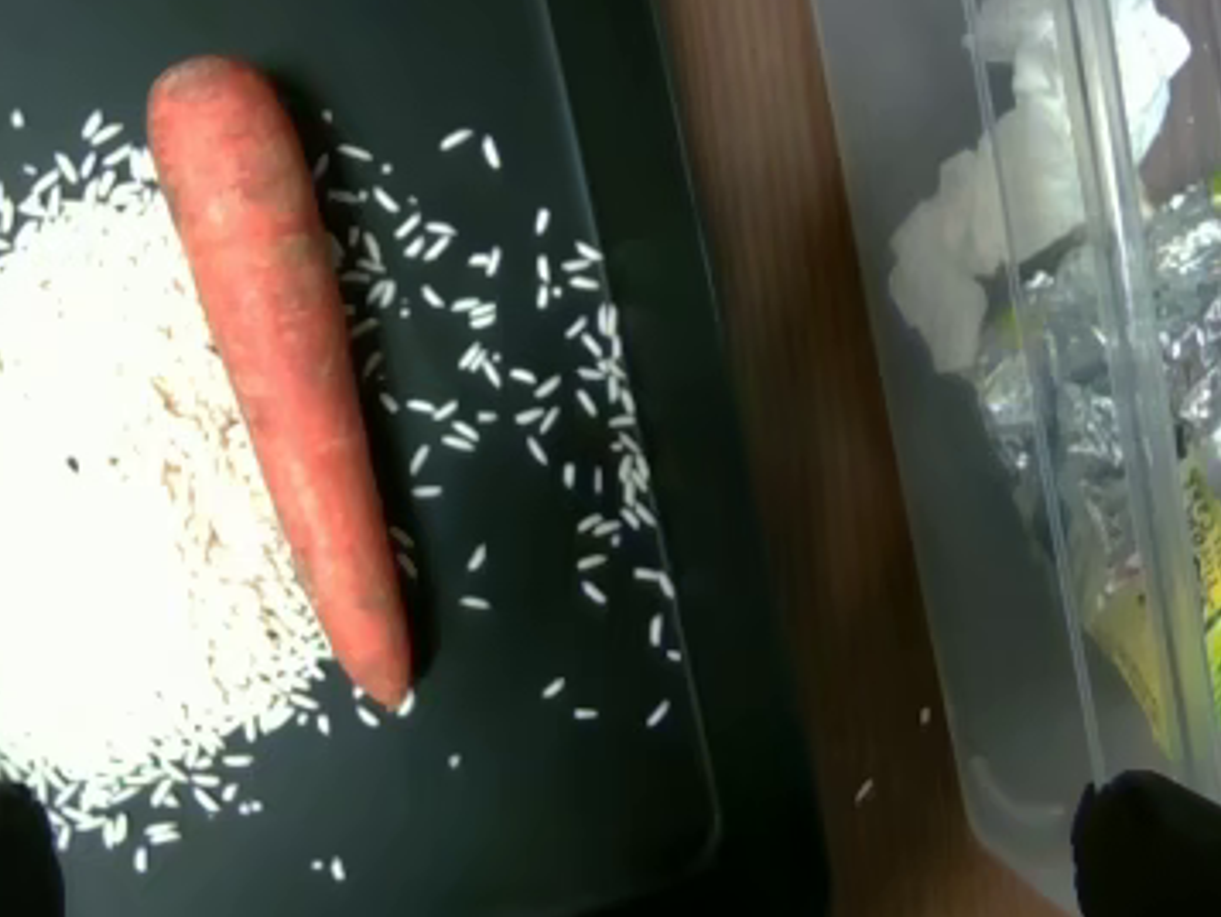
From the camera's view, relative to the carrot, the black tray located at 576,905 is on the right.
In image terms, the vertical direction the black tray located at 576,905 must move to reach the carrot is up.
